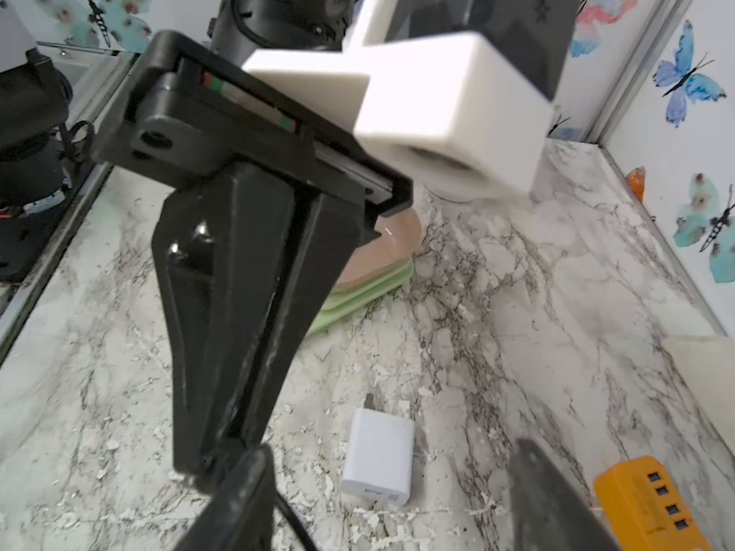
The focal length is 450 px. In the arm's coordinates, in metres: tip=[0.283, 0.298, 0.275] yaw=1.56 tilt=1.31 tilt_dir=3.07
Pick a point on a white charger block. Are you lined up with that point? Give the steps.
White charger block: at (380, 448)
Going straight down, the gripper lands: below the picture
Offset right in the picture: about 0.049 m
Offset up in the picture: about 0.102 m
Picture right, in the arm's axes = (cos(yaw), sin(yaw)) = (cos(1.56), sin(1.56)) = (0.011, 1.000)
Picture up, in the arm's axes = (-sin(yaw), cos(yaw)) = (-1.000, 0.011)
Move = offset right * picture right + offset up * picture up = 0.049 * (0.011, 1.000) + 0.102 * (-1.000, 0.011) = (-0.101, 0.050) m
New position = tip + move = (0.283, 0.298) + (-0.101, 0.050) = (0.182, 0.348) m
Distance to move = sqrt((-0.101)^2 + 0.050^2) = 0.113 m
Lined up (within 0.02 m)? 0.113 >= 0.02, so no
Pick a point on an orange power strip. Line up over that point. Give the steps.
Orange power strip: at (664, 545)
Going straight down, the gripper lands: below the picture
Offset right in the picture: about 0.257 m
Offset up in the picture: about 0.056 m
Picture right, in the arm's axes = (cos(yaw), sin(yaw)) = (cos(1.56), sin(1.56)) = (0.011, 1.000)
Picture up, in the arm's axes = (-sin(yaw), cos(yaw)) = (-1.000, 0.011)
Move = offset right * picture right + offset up * picture up = 0.257 * (0.011, 1.000) + 0.056 * (-1.000, 0.011) = (-0.053, 0.258) m
New position = tip + move = (0.283, 0.298) + (-0.053, 0.258) = (0.230, 0.556) m
Distance to move = sqrt((-0.053)^2 + 0.258^2) = 0.263 m
Lined up already (within 0.02 m)? 0.263 >= 0.02, so no
